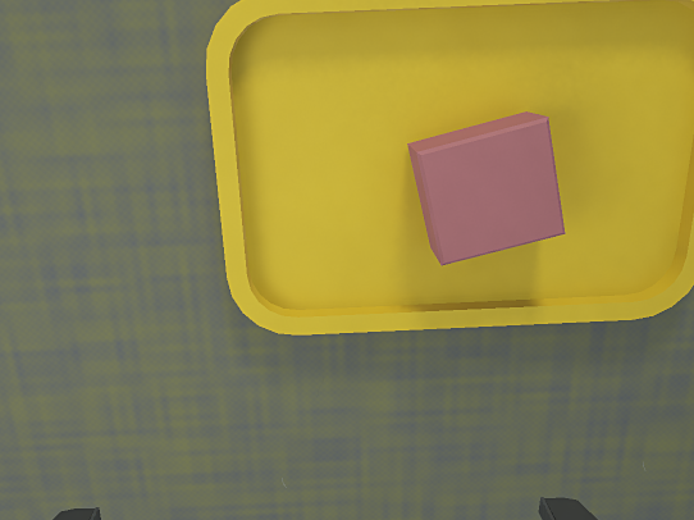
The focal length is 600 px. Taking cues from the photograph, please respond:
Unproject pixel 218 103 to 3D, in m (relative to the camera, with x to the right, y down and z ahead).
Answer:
(-0.044, -0.053, 0.201)

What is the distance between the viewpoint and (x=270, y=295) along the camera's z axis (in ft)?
0.760

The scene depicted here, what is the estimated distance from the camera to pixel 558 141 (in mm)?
218

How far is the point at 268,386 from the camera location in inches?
9.75

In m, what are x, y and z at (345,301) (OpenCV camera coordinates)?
(-0.001, 0.016, 0.234)

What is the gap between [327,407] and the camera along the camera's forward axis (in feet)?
0.828

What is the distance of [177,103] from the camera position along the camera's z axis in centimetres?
21.0

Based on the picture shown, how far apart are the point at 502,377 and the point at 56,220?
0.616ft

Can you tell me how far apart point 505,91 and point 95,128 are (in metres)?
0.146

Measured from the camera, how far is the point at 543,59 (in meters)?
0.208

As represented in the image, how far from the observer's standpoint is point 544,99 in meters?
0.213

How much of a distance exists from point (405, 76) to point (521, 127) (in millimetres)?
45

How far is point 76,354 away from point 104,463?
0.174ft

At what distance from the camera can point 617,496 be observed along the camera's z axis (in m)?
0.274

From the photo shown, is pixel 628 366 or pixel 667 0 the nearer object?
pixel 667 0

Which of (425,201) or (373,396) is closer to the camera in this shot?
(425,201)
